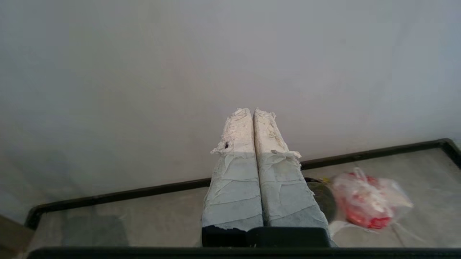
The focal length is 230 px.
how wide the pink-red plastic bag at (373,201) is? 0.189 meters
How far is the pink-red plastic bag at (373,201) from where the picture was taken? 0.700 meters
